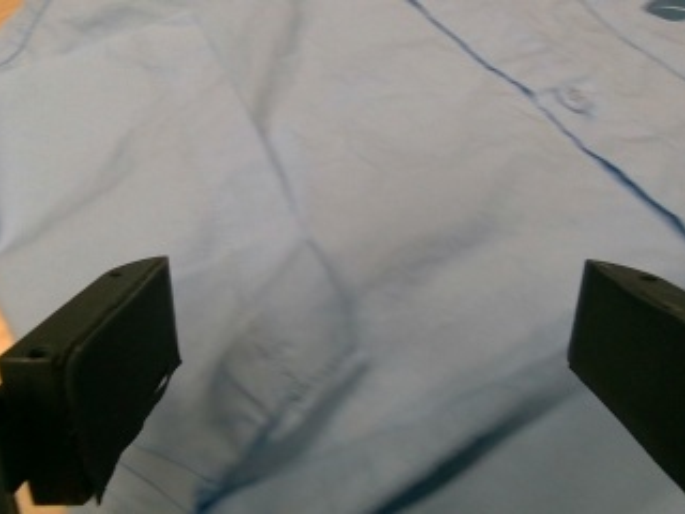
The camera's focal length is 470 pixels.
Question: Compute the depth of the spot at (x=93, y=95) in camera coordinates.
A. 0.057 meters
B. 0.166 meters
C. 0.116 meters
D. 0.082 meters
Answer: B.

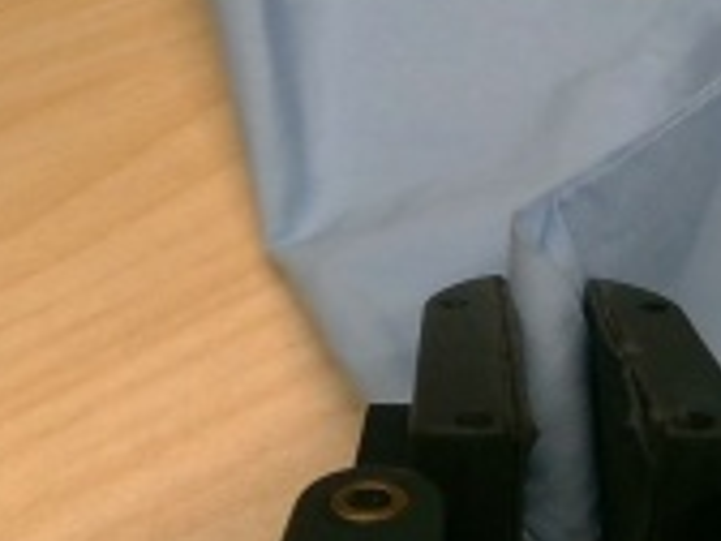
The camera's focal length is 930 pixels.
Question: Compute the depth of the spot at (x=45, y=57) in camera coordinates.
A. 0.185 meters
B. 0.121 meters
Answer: A.

